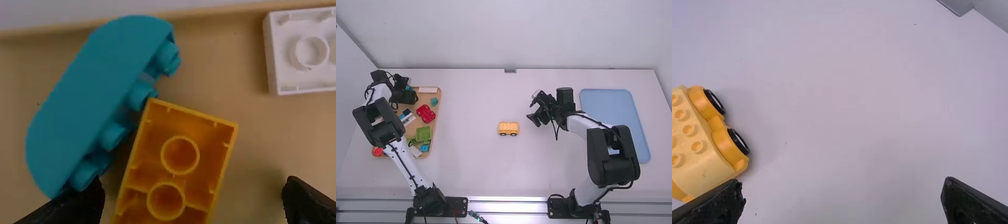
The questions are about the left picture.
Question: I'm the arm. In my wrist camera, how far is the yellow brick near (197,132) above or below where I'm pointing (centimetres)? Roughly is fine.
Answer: up: 3 cm

